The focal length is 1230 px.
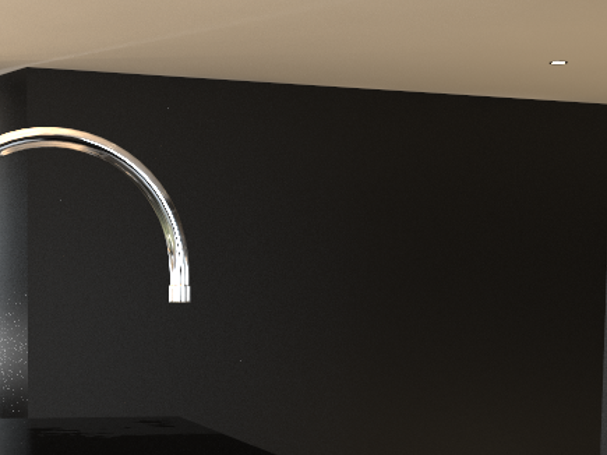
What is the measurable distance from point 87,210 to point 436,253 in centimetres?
232

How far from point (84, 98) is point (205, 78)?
2.53 ft

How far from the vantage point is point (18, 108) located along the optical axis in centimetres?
754

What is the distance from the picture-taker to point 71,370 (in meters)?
7.44

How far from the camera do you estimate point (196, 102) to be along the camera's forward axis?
25.6ft

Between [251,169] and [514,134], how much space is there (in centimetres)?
185

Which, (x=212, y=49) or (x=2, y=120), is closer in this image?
(x=212, y=49)

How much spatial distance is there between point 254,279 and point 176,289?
6.62 meters

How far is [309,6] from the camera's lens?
603 cm

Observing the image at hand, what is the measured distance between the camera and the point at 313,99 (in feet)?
26.4

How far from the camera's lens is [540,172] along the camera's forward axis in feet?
28.0

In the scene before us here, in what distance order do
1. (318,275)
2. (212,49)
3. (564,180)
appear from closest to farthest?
(212,49) < (318,275) < (564,180)

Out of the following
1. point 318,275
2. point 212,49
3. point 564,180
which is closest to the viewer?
point 212,49

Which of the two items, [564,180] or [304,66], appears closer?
[304,66]

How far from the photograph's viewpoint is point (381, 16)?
20.4 feet

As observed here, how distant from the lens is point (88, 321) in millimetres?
7497

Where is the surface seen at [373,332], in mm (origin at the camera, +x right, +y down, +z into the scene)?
(457, 688, 8083)

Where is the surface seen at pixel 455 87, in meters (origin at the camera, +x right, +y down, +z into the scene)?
(0.96, -0.88, 8.13)

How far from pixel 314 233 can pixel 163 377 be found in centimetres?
134

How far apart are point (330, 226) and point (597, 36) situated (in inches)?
84.4

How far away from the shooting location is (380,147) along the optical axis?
322 inches

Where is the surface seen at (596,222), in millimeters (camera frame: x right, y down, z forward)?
(2005, -22, 8646)

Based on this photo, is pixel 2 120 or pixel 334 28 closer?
pixel 334 28
